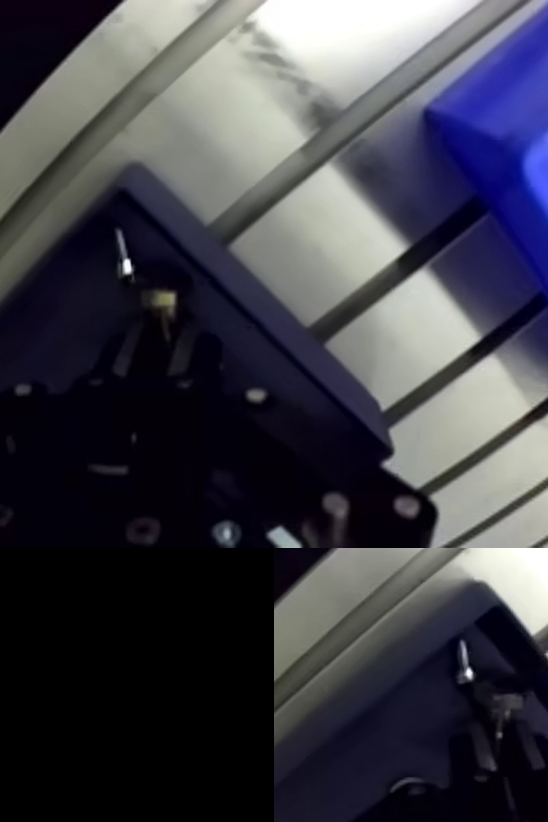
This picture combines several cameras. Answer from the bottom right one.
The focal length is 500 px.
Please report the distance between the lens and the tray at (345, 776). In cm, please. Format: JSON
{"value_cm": 19.0}
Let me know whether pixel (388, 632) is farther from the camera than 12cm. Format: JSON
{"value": true}
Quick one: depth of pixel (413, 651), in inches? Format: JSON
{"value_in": 6.5}
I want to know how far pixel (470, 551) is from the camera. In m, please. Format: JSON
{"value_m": 0.163}
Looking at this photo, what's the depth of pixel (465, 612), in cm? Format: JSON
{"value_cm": 15.6}
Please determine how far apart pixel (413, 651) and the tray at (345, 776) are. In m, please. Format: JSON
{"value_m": 0.059}
